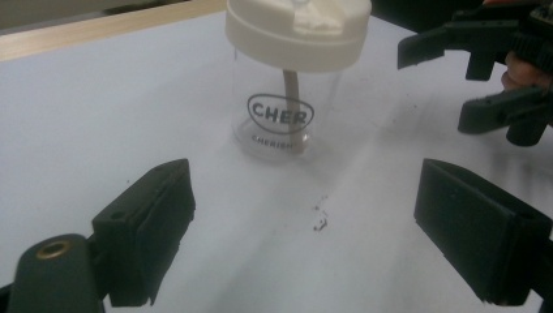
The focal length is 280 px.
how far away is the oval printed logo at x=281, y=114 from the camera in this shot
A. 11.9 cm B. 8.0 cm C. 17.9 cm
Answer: C.
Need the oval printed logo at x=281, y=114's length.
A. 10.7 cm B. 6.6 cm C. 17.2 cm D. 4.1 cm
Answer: D.
